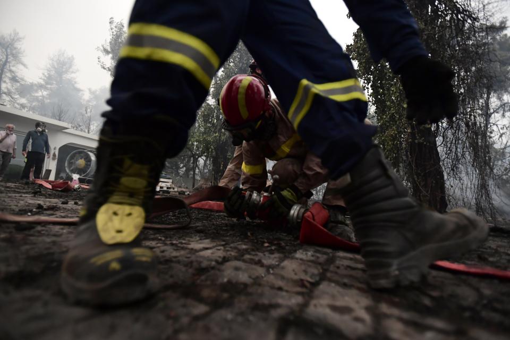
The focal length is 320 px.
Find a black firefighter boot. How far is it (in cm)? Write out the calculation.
Location: (116, 223)
Edge pixels: (100, 304), (132, 134)
Size in the image = √((132 − 100)² + (304 − 134)²) = 173 px
Physical size ≈ 30.2 cm
Depth = focal length × physical size ÷ size in the image = 320 × 30.2 ÷ 173 = 55.9 cm
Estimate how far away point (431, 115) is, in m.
0.789
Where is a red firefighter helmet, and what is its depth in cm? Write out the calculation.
Location: (244, 100)
Edge pixels: (226, 120), (262, 79)
Size in the image = √((262 − 226)² + (120 − 79)²) = 55 px
Physical size ≈ 26.9 cm
Depth = focal length × physical size ÷ size in the image = 320 × 26.9 ÷ 55 = 156.5 cm
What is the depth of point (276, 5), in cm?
81.0
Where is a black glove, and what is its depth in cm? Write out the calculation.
Location: (428, 90)
Edge pixels: (415, 57), (440, 120)
Size in the image = √((440 − 415)² + (120 − 57)²) = 68 px
Physical size ≈ 16.3 cm
Depth = focal length × physical size ÷ size in the image = 320 × 16.3 ÷ 68 = 76.7 cm
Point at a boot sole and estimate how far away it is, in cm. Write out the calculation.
Location: (427, 256)
Edge pixels: (370, 286), (486, 224)
Size in the image = √((486 − 370)² + (286 − 224)²) = 132 px
Physical size ≈ 25.9 cm
Depth = focal length × physical size ÷ size in the image = 320 × 25.9 ÷ 132 = 62.8 cm
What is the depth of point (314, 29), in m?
0.797
